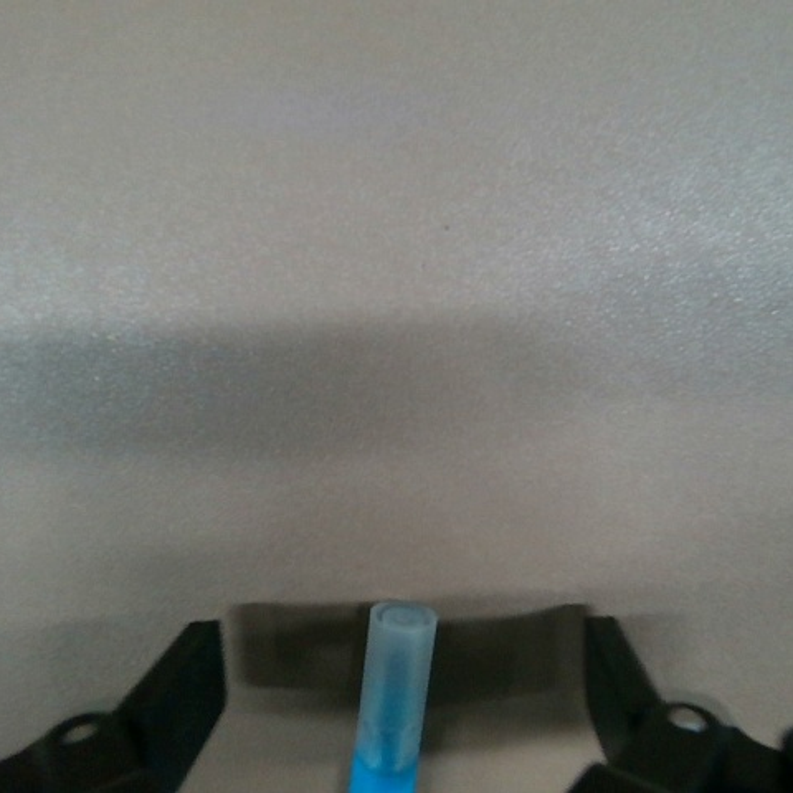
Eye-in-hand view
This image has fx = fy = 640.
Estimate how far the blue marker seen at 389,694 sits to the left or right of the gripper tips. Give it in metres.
Left: 0.002 m
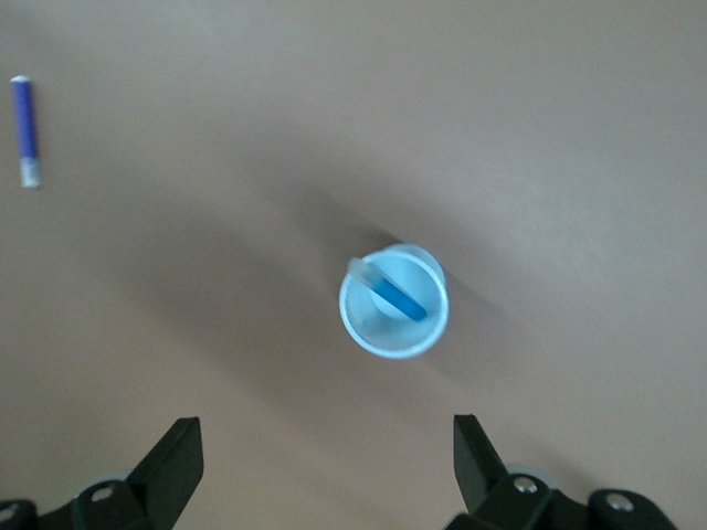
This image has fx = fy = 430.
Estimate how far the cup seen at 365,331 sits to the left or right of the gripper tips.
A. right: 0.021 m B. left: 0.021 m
A
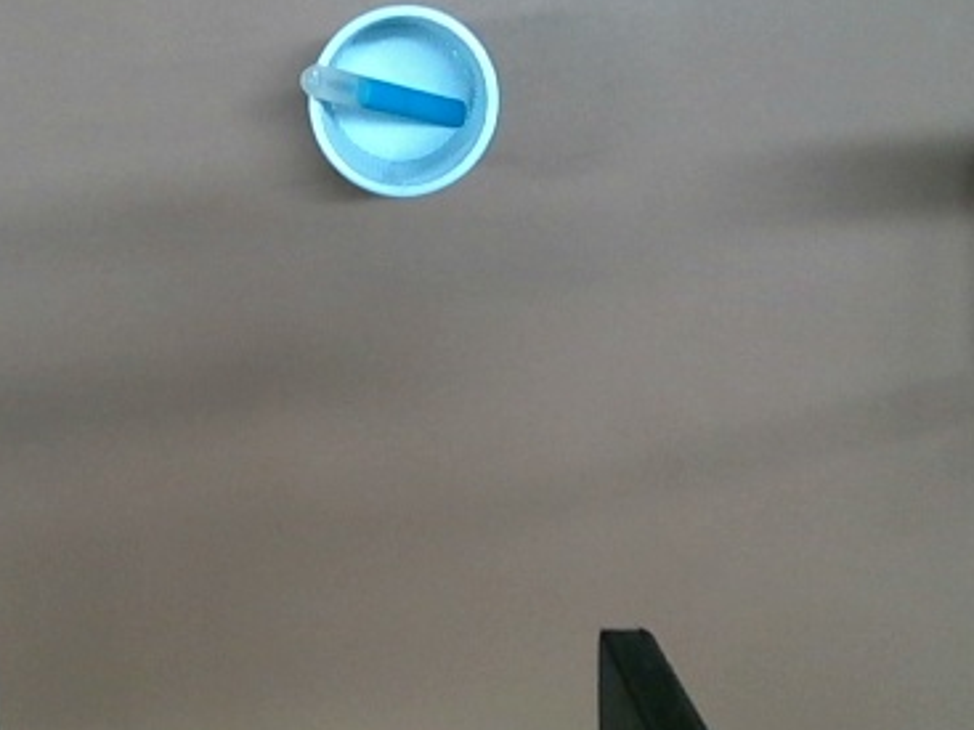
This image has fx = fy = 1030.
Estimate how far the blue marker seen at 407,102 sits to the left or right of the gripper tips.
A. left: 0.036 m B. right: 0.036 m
B
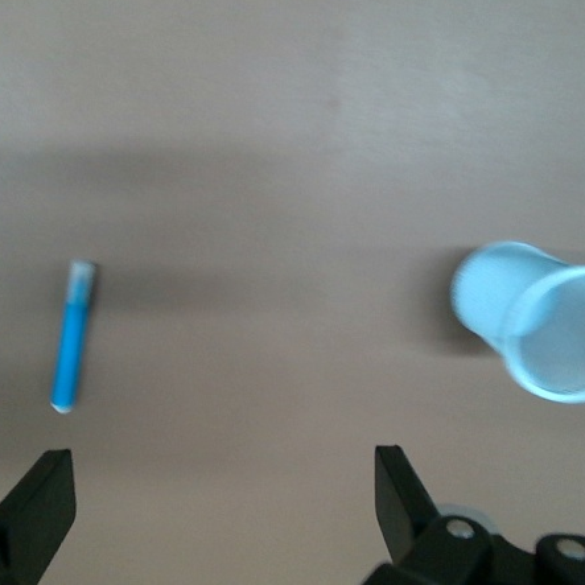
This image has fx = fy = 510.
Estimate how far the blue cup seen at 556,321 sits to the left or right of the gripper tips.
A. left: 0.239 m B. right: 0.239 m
B
